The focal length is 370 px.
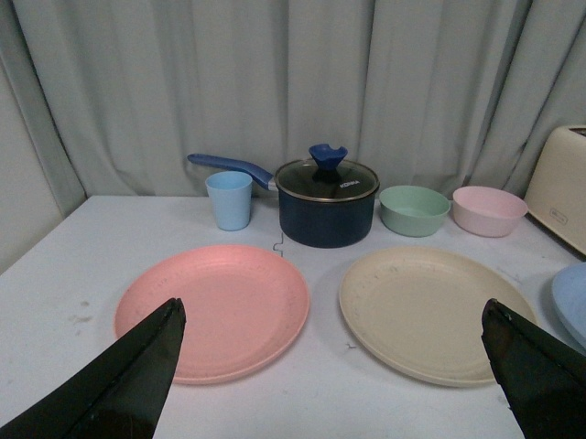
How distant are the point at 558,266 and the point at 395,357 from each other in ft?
1.107

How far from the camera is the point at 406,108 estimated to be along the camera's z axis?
593 millimetres

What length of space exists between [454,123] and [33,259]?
719 mm

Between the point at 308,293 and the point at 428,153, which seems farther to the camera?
the point at 428,153

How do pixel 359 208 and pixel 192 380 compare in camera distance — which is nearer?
pixel 192 380

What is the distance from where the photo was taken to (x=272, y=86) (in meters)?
0.598

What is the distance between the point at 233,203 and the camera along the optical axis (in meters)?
0.592

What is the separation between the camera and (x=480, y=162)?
0.663 meters

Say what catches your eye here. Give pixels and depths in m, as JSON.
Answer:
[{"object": "beige plate", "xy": [432, 311], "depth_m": 0.450}, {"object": "pink plate", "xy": [211, 309], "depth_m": 0.458}]

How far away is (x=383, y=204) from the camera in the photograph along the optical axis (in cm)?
62.0

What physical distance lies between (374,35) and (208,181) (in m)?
0.338

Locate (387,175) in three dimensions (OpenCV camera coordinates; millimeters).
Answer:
(175, -92, 675)

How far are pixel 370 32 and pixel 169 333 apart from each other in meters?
0.568

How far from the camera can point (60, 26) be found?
53.6 cm

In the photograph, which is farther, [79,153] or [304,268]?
[79,153]

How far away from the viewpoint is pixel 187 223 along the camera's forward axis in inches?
25.42

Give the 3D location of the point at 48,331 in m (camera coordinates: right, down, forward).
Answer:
(-0.294, 0.128, 0.435)

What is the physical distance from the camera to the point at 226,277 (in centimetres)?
51.2
